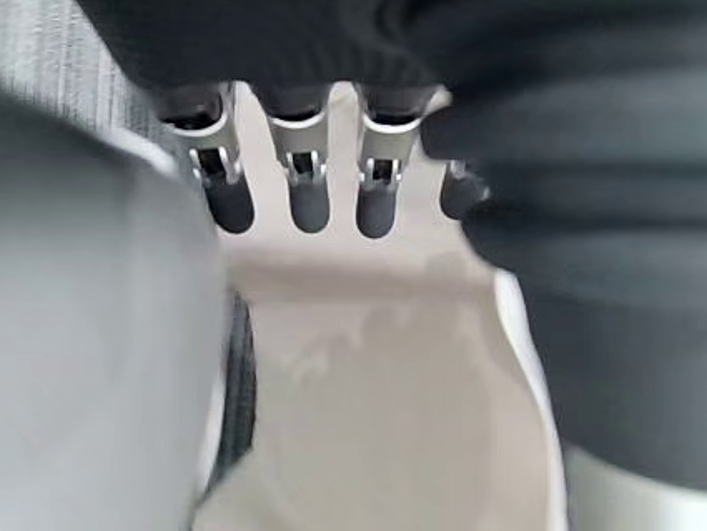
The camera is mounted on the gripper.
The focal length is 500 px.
### How far does the spot at x=468, y=202 lie from the point of view of this shot (cm)?
15.4 cm

### What distance is the spot at x=471, y=238 from the camera at (cm)?
7.7 cm

### What distance separates the spot at x=697, y=97 from the camera (cm)?
5.4 cm

### depth from camera for the spot at x=22, y=208
In cm, please.
13.1 cm

### Give the depth of the spot at x=581, y=203 relative to the camera. In cm, please.
6.3 cm

### What's the distance between the spot at x=468, y=202 and the spot at x=699, y=373 (cm)?
9.4 cm

### What's the camera's distance to the spot at x=699, y=373 (cm)?
6.6 cm

